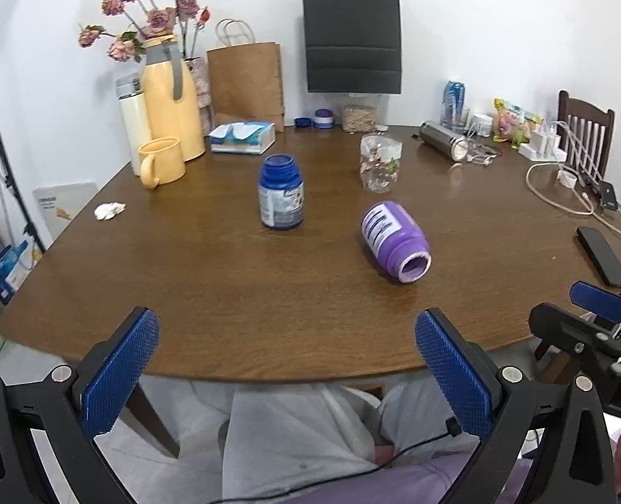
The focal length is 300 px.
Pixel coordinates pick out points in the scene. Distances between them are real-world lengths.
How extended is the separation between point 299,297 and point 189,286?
0.132 meters

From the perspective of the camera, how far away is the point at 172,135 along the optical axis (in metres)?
0.592

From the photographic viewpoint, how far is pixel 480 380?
0.225 ft

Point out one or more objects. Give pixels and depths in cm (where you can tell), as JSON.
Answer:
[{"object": "white label", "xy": [382, 225], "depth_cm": 34.5}, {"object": "yellow mug", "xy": [160, 162], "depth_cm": 52.8}, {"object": "clear patterned glass", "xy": [380, 164]}, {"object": "tall yellow thermos jug", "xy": [171, 105], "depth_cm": 55.0}, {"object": "round brown wooden table", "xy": [239, 302], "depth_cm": 32.7}, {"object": "pale label", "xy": [281, 198], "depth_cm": 39.8}]

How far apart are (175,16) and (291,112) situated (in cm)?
44.6

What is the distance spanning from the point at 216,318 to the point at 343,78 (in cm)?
65.1

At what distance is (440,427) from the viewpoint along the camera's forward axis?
0.346 metres

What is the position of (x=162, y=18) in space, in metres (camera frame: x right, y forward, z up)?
(-0.327, 0.474, 0.523)

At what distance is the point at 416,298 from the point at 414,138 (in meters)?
0.597

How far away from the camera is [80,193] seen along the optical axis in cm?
95.1

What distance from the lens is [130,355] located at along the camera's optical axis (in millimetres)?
79

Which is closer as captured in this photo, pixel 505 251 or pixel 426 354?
pixel 426 354

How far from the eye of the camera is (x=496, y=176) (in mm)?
598

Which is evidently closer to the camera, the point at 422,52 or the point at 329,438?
the point at 329,438

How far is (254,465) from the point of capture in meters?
0.295

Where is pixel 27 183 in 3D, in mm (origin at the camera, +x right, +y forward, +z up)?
(-1254, 887, 269)

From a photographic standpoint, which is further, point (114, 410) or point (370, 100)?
point (370, 100)

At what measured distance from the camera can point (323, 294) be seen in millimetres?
338
